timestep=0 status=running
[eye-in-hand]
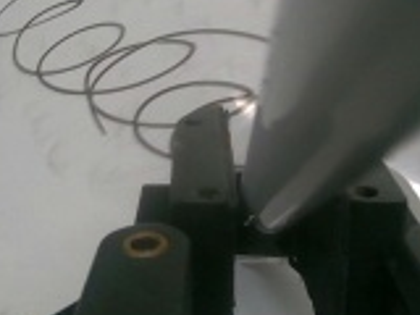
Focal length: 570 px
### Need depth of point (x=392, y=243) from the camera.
0.075 m

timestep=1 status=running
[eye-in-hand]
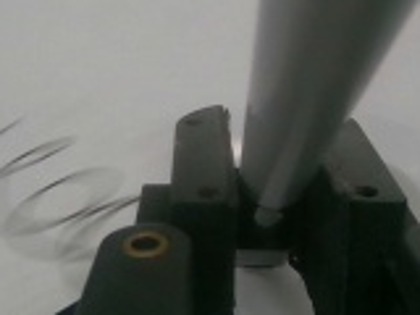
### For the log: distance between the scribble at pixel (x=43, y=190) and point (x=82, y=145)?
0.017 m

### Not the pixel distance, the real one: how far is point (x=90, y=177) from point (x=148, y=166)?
0.018 m

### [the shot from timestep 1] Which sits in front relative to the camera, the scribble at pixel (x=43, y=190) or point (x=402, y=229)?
point (x=402, y=229)

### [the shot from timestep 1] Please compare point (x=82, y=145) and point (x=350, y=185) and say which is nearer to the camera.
point (x=350, y=185)

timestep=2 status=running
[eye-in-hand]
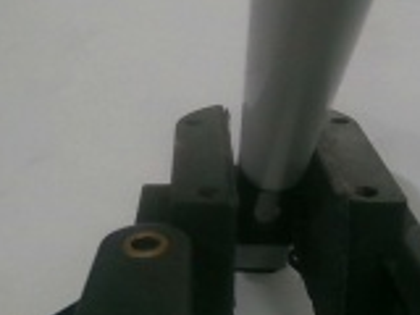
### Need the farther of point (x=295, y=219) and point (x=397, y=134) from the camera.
point (x=397, y=134)

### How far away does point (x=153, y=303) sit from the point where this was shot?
0.062 m

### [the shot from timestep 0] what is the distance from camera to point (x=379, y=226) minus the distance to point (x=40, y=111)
-0.089 m

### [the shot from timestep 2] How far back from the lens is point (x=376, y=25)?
0.126 m

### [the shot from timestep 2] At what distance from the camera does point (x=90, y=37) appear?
0.170 m

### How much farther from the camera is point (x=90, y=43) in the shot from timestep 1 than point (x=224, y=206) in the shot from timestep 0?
0.087 m

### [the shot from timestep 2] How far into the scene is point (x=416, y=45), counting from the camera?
0.119 m

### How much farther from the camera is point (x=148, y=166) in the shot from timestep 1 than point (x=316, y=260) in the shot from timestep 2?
0.056 m

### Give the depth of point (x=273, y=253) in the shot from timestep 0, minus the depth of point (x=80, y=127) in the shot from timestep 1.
-0.061 m

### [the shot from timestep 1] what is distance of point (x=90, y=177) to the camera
0.150 m

